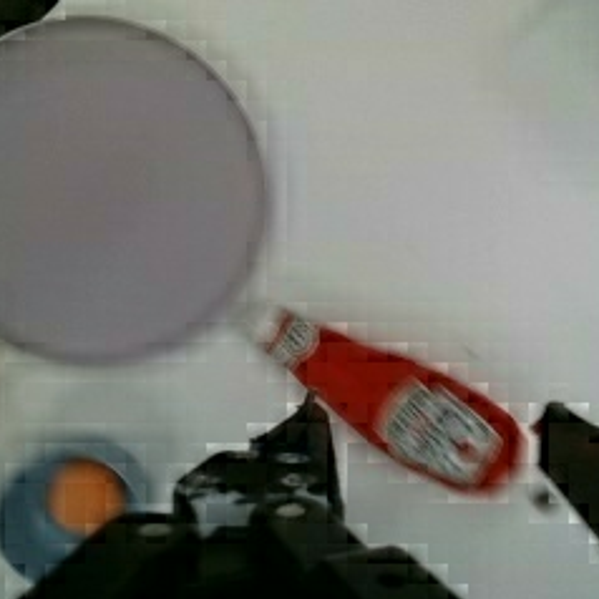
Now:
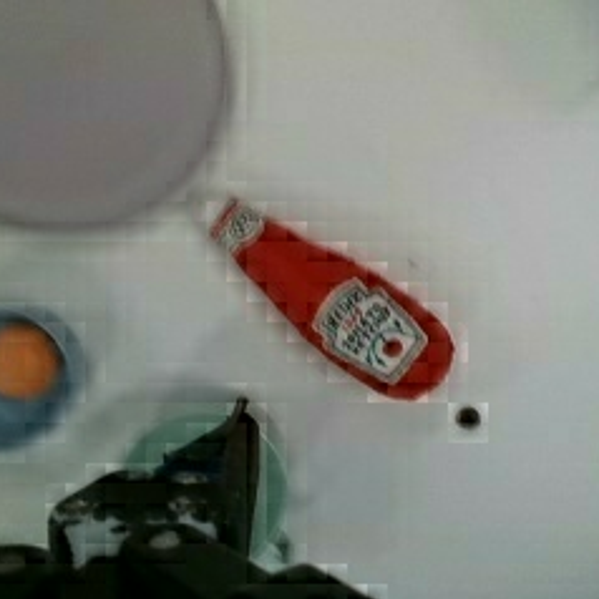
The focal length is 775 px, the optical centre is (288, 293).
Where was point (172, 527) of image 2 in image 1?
on the gripper
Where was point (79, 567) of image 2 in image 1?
on the gripper
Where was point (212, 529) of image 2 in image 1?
on the gripper
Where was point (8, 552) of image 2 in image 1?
on the gripper
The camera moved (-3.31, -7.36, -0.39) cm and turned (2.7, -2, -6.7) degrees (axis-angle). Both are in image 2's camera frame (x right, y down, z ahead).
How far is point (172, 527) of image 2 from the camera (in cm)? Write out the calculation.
In image 1: it moves with the camera, so can't triangulate
Estimated depth ≈ 10.4 cm
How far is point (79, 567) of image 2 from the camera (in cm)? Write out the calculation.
In image 1: it moves with the camera, so can't triangulate
Estimated depth ≈ 10.4 cm
